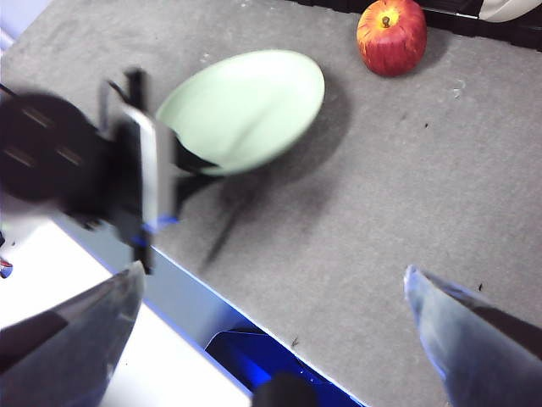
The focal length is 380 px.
the apple at (391, 36) left/right from fingers (centimetres; use signs: + is right):
11.0
planar fingertip move to the green plate at (246, 105) (centimetres; use signs: + is right and up):
-3.6, 1.5
remaining stroke from fingertips to the apple at (391, 36) (centimetres):
28.4
Image up/down needed from the gripper axis for the apple at (391, 36):
up
fingertips to the green plate at (246, 105) along approach axis (centimetres):
35.7
